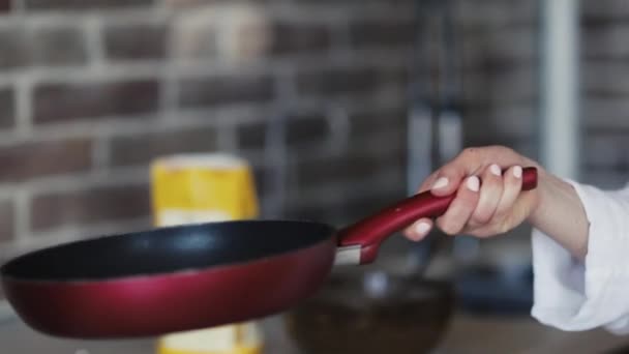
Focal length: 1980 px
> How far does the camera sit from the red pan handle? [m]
About 1.87 m from the camera.
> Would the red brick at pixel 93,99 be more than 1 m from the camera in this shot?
Yes.
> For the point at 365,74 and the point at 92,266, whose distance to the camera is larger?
The more distant is the point at 365,74.
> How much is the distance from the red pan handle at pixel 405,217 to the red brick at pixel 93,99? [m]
About 0.94 m apart.
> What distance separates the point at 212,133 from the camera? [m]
Roughly 2.94 m from the viewpoint.
